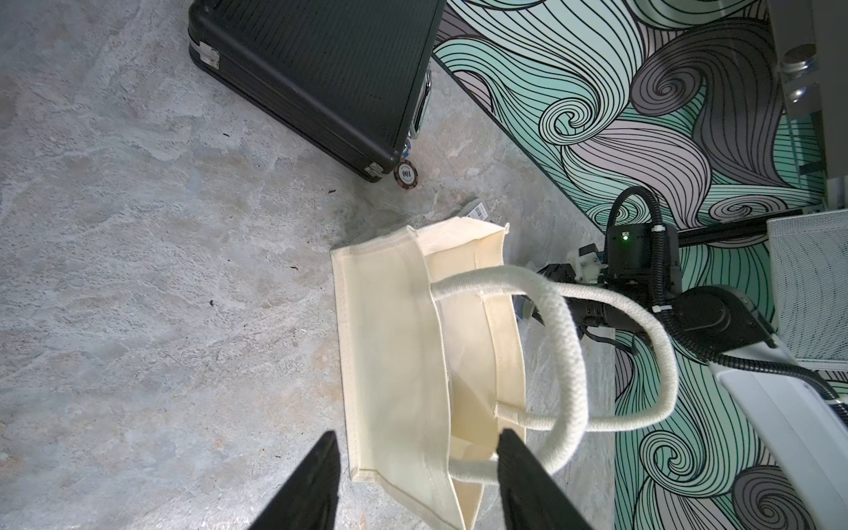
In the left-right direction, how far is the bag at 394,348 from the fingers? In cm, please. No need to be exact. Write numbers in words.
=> Left by two centimetres
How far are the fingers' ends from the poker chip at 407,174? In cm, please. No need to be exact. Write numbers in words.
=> Thirty-eight centimetres
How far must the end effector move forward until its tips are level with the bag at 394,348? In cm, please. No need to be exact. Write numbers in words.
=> Fifteen centimetres
